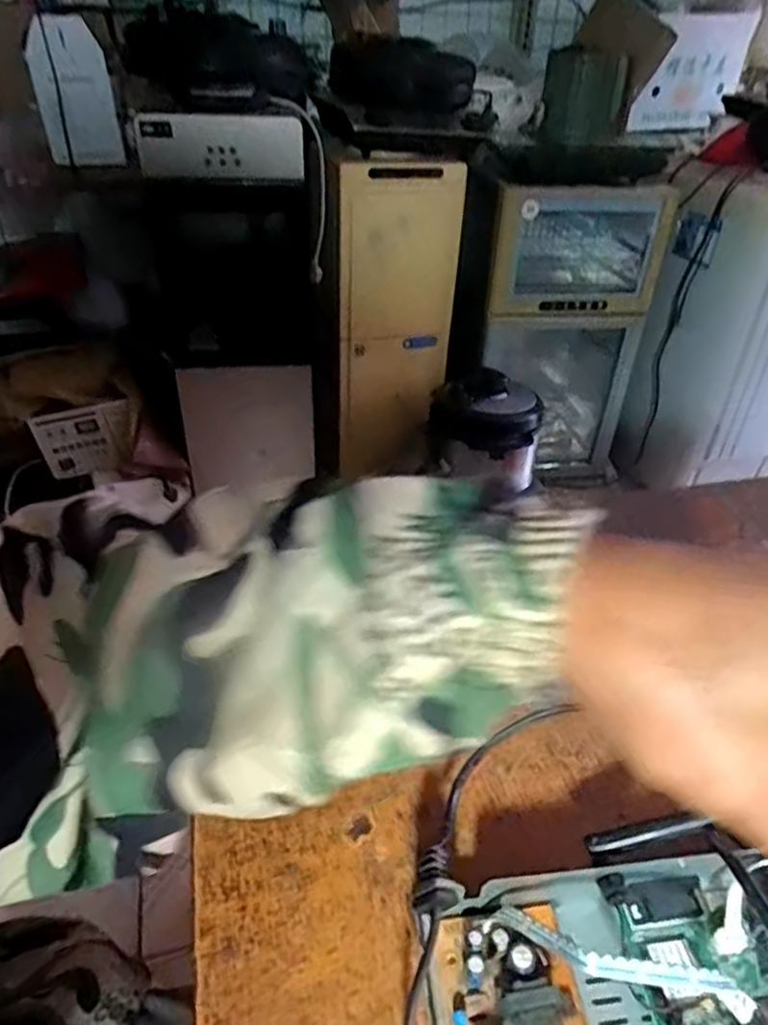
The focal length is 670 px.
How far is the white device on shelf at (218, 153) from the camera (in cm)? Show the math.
Opposite edges: (135, 146), (303, 150)
Actual size ~ 27.8 cm
Apparent size = sqrt((303 - 135)**2 + (150 - 146)**2) = 168 px
Depth = focal length * actual size / apparent size = 670 * 27.8 / 168 = 110.9 cm
